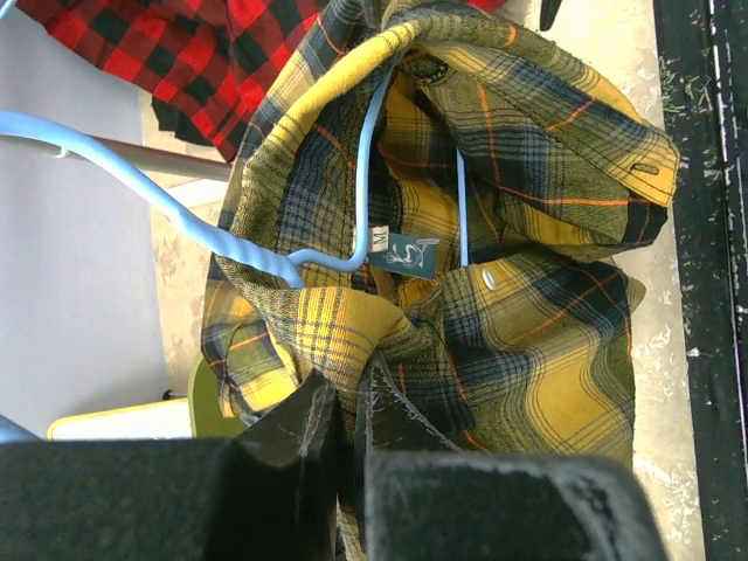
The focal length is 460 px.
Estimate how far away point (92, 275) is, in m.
0.644
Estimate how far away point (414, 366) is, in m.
0.175
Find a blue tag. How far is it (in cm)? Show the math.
Position in the image: (409, 256)
Endpoints: (399, 272), (405, 235)
Size in the image = sqrt((405 - 399)^2 + (272 - 235)^2) = 37 px
Actual size: about 1.4 cm
Depth = focal length * actual size / size in the image = 460 * 1.4 / 37 = 17.4 cm
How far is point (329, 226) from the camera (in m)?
0.153
